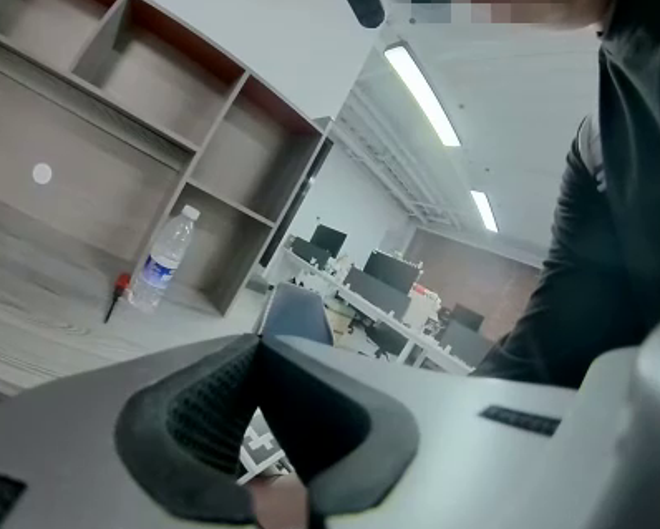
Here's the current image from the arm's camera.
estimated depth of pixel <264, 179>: 0.64 meters
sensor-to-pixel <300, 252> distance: 3.58 meters
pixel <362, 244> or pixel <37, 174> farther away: pixel <362, 244>
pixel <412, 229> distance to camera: 5.58 meters
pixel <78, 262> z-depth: 0.34 meters
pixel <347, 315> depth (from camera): 3.13 meters
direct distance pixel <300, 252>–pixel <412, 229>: 3.04 meters
